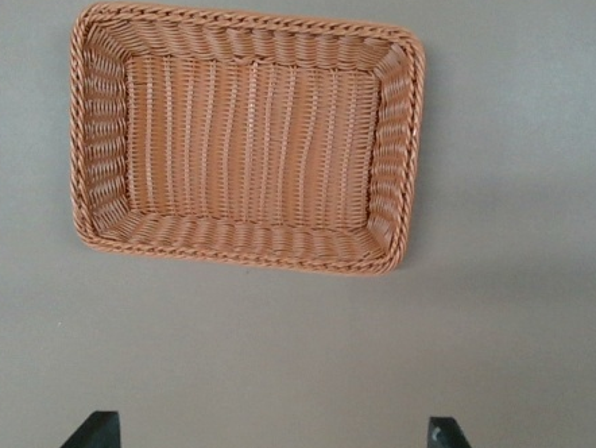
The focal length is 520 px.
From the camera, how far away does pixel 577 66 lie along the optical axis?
559 millimetres

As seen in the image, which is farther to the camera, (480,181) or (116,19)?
(480,181)

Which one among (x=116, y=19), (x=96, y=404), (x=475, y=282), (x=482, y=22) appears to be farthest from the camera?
(x=96, y=404)

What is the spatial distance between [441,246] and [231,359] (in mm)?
281

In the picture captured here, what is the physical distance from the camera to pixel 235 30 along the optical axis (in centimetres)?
52.4

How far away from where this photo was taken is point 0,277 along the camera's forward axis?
2.034 feet

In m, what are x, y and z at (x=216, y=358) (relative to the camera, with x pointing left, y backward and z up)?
(0.098, -0.622, -0.161)

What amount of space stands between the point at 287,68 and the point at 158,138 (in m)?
0.16

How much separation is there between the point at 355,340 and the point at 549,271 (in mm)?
237

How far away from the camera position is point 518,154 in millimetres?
575

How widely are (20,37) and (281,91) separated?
290 mm

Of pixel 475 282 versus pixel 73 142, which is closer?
pixel 73 142

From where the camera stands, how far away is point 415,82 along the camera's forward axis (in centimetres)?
51.3

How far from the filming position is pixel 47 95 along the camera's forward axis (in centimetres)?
58.8

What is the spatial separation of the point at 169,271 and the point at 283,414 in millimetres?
222

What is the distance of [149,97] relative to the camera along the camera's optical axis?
58.0 cm

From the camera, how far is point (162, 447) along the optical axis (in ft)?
2.11

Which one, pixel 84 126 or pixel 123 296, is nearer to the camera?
pixel 84 126

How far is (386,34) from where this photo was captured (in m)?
0.51

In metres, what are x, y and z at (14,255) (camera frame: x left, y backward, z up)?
(0.333, -0.615, -0.038)

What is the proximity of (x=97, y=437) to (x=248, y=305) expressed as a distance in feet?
1.57

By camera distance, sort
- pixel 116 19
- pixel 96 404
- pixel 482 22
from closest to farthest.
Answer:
pixel 116 19 → pixel 482 22 → pixel 96 404

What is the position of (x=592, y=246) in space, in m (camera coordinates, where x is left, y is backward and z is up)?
(-0.335, -0.585, -0.026)
